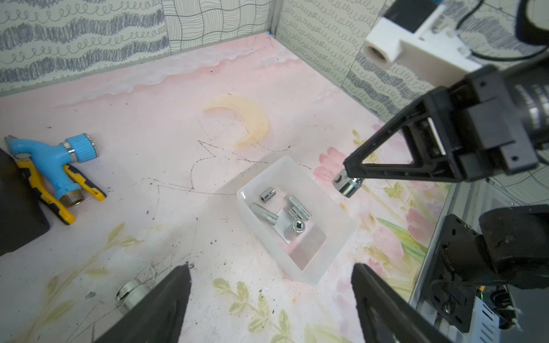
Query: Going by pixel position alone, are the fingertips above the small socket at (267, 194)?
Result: No.
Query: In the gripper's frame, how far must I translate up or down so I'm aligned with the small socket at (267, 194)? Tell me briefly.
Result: It's 103 millimeters down.
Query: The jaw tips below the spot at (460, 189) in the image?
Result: Yes.
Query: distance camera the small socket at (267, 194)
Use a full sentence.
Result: Measured from the camera, the small socket at (267, 194) is 335 millimeters away.
